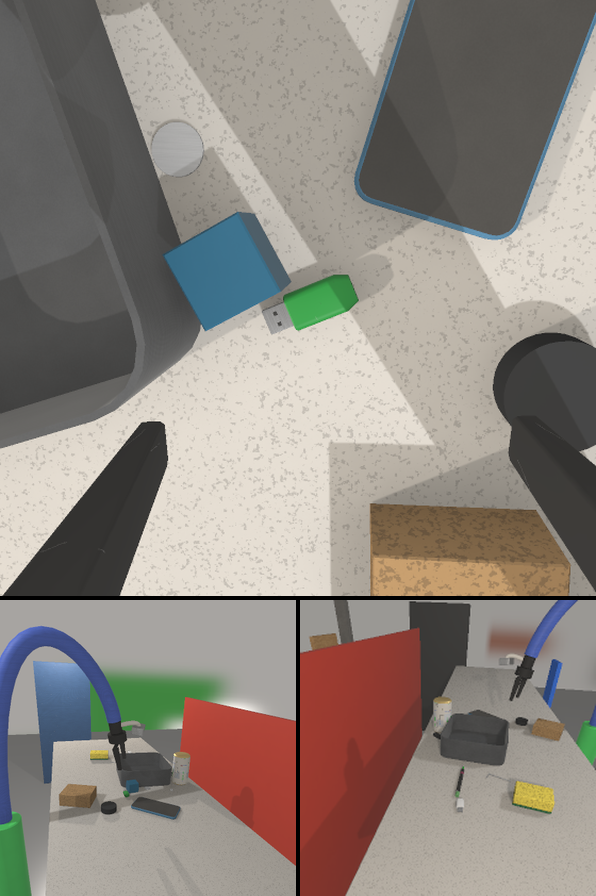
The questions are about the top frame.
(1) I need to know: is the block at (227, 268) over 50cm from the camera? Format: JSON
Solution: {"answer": false}
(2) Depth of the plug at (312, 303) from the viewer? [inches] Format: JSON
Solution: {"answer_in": 9.0}
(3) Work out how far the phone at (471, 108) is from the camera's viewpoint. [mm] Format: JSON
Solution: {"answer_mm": 212}
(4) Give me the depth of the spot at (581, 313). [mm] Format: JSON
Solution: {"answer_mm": 227}
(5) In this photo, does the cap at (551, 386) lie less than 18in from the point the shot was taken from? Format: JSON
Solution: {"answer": true}
